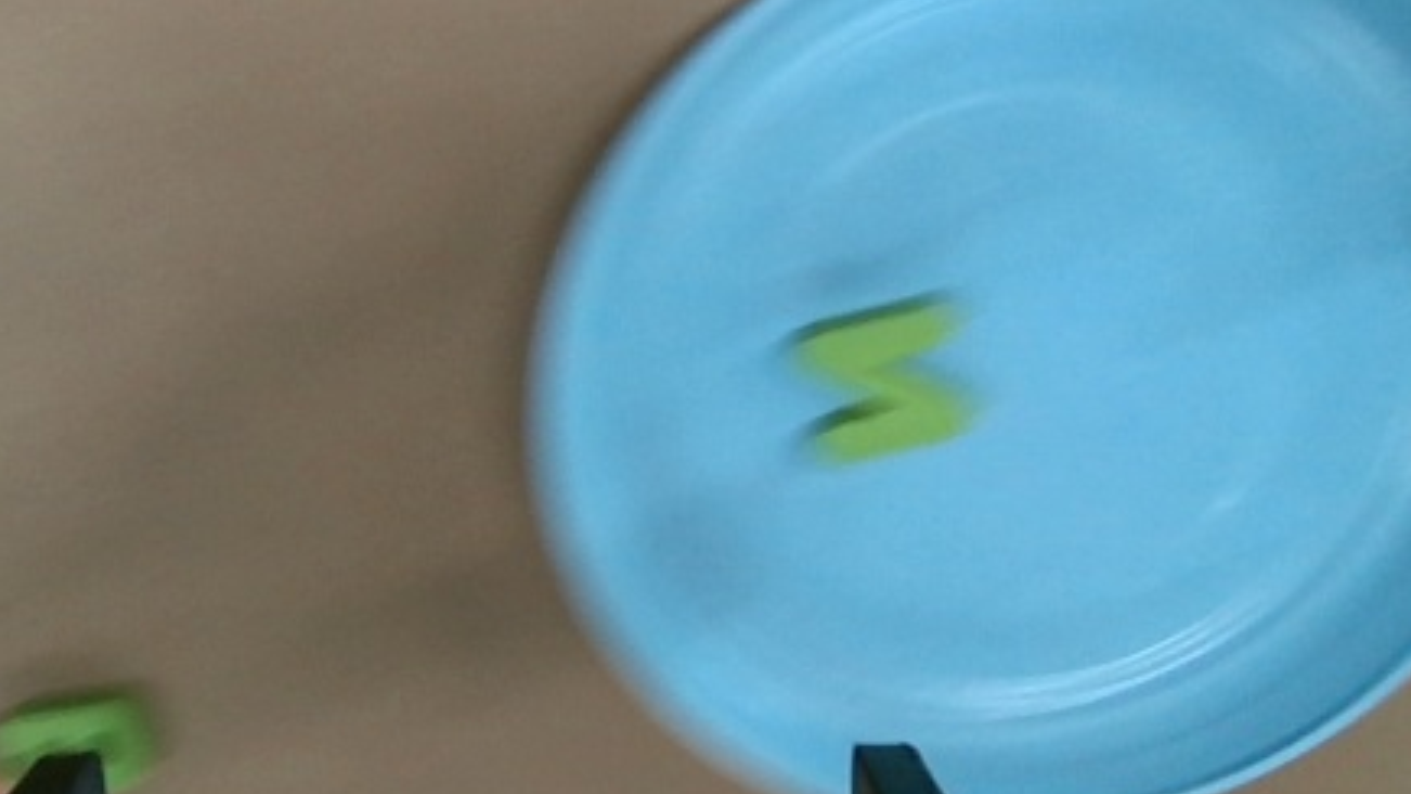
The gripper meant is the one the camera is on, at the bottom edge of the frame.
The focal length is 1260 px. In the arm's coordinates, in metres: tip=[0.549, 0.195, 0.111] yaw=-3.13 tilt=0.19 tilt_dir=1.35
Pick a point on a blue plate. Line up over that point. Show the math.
Blue plate: at (1207, 112)
Spot straight below the gripper: (530, 432)
Offset right in the image ≈ 0.134 m
Offset up in the image ≈ 0.068 m
Image right, in the arm's axes = (cos(yaw), sin(yaw)) = (cos(-3.13), sin(-3.13)) = (-1.000, -0.012)
Image up, in the arm's axes = (-sin(yaw), cos(yaw)) = (0.012, -1.000)
Move = offset right × image right + offset up × image up = 0.134 × (-1.000, -0.012) + 0.068 × (0.012, -1.000) = (-0.133, -0.070) m
Goal = tip + move = (0.549, 0.195) + (-0.133, -0.070) = (0.416, 0.125) m
Length of the move = √((-0.133)² + (-0.070)²) = 0.150 m
Lined up already (within 0.02 m)? 0.150 ≥ 0.02, so no
